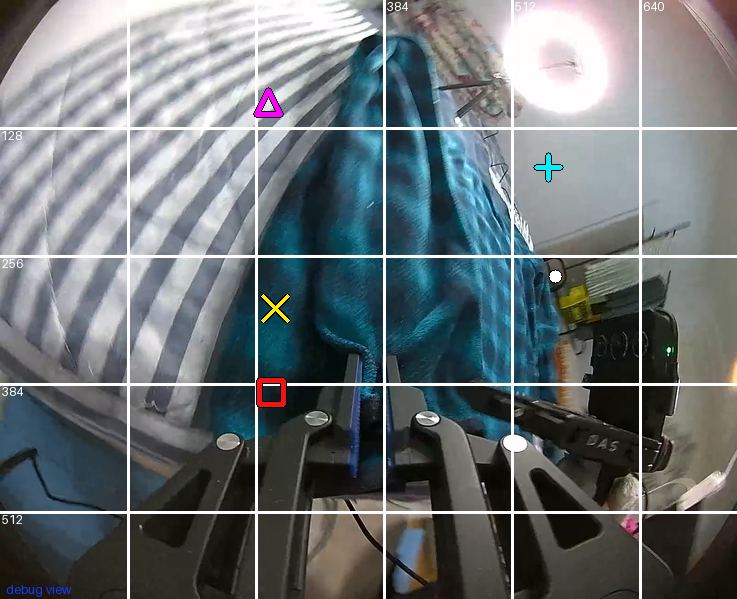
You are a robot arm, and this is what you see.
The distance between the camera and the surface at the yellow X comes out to 139 millimeters.
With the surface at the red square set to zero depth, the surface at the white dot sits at 2029 millimeters.
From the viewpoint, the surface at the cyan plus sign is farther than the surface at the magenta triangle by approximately 1522 millimeters.
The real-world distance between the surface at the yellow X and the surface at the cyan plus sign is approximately 2317 millimeters.
